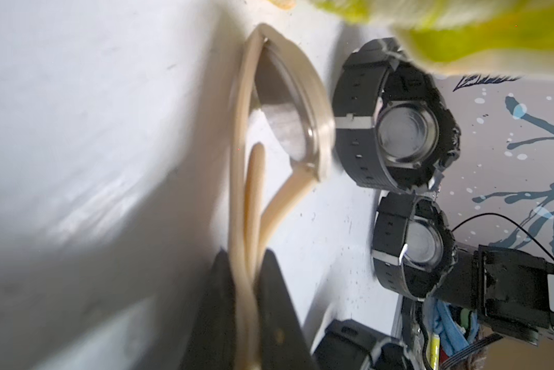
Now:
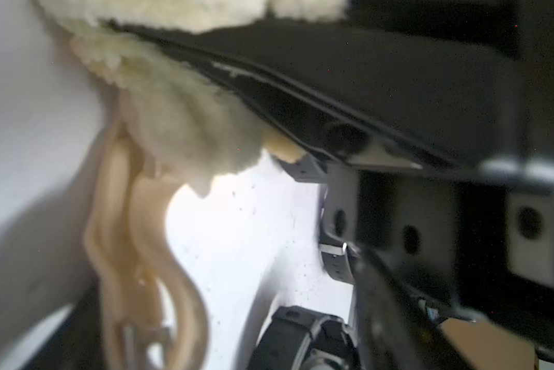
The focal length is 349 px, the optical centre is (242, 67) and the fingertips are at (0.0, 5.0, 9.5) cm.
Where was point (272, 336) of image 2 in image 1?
[329, 352]
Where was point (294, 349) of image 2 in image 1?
out of view
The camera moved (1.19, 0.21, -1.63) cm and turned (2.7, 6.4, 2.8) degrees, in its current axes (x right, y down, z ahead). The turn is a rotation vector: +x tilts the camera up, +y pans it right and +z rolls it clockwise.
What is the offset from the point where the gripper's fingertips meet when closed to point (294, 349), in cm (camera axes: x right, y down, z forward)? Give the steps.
Match in image 1: out of view, so can't triangulate
Estimated depth ≈ 16.1 cm
Right of the camera ≈ 2.4 cm
Down from the camera ≈ 12.2 cm
From the fingertips = (right, down, depth) - fingertips = (2.4, 12.2, 16.1) - (0.0, 5.0, 9.5) = (2.4, 7.2, 6.6) cm
Between the fingers? no
